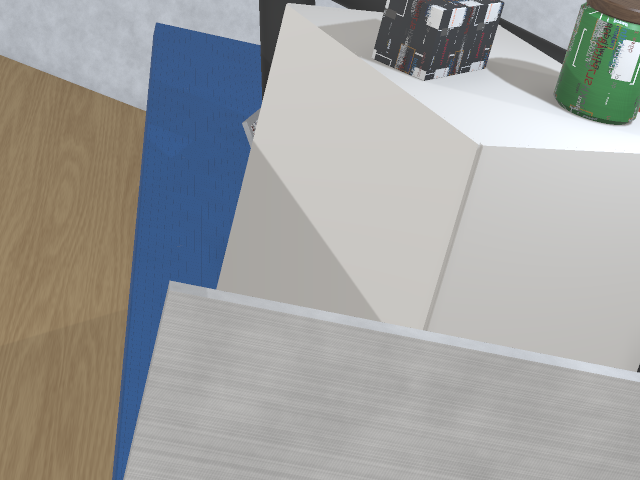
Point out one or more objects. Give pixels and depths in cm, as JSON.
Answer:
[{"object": "box", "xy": [437, 36], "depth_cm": 168.8}]

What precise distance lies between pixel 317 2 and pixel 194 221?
296.2 cm

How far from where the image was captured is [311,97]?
1.807 m

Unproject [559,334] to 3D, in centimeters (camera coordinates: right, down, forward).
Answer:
(24.6, 9.7, 171.7)

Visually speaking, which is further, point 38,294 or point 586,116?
point 38,294

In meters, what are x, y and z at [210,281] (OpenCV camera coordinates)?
(-0.152, 0.058, 2.323)

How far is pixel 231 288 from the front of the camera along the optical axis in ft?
6.413

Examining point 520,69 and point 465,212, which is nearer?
point 465,212

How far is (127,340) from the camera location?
2102 millimetres

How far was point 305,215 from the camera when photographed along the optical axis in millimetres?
1815

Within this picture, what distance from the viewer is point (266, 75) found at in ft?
7.495

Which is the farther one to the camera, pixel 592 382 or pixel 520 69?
pixel 520 69

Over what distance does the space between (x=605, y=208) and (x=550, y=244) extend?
2.71 inches

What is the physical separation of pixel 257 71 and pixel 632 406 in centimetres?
189.8

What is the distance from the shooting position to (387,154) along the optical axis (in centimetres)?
168.1

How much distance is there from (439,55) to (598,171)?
20.6cm

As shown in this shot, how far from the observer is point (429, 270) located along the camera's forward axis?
1.618m

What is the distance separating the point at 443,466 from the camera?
1513 mm
